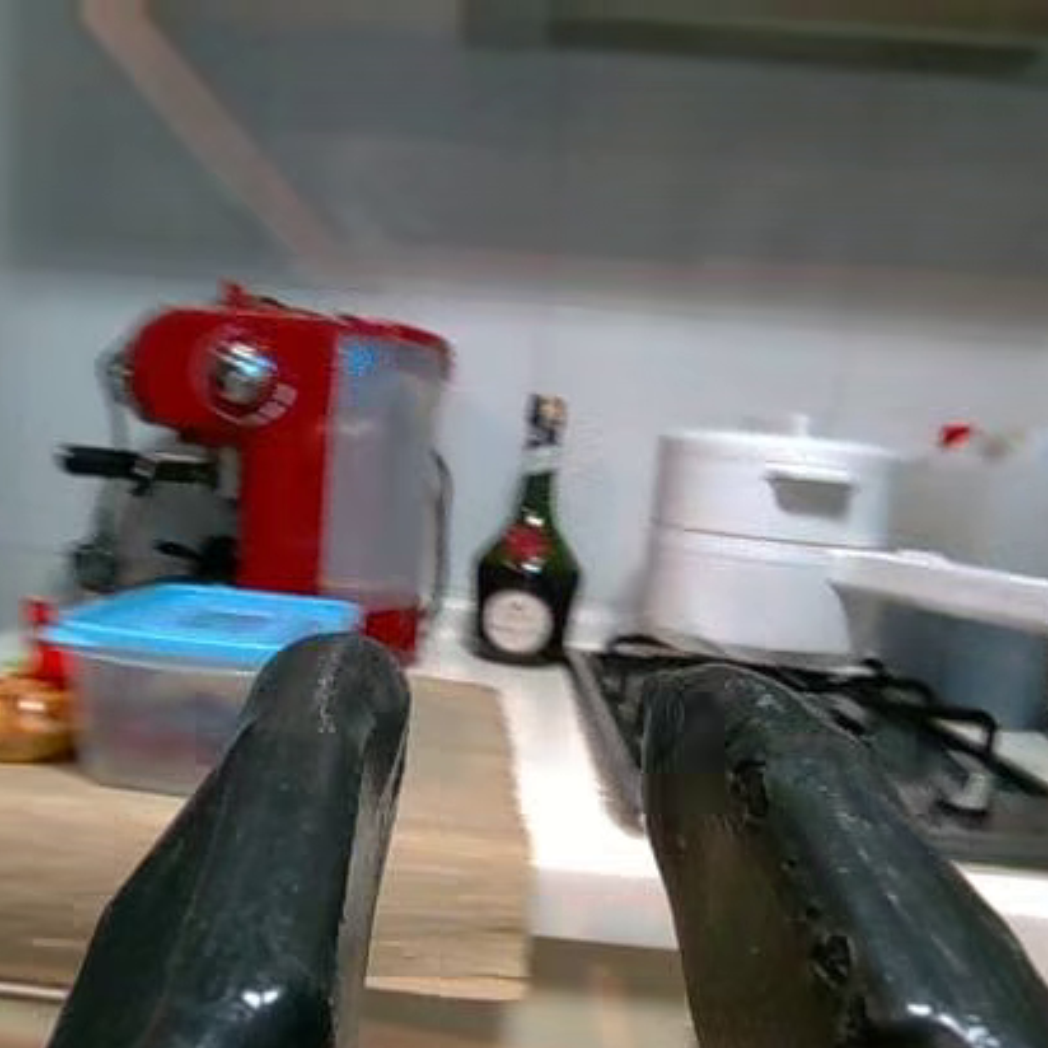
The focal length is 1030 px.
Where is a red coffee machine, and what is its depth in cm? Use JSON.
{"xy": [319, 400], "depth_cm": 81.2}
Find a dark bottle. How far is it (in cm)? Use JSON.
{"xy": [527, 573], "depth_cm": 91.6}
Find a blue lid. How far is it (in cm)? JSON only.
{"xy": [217, 624], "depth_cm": 51.1}
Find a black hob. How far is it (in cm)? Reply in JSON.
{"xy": [980, 807], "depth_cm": 53.8}
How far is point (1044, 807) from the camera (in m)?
0.56
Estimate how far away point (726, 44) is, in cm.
92.8
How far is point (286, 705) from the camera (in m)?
0.08
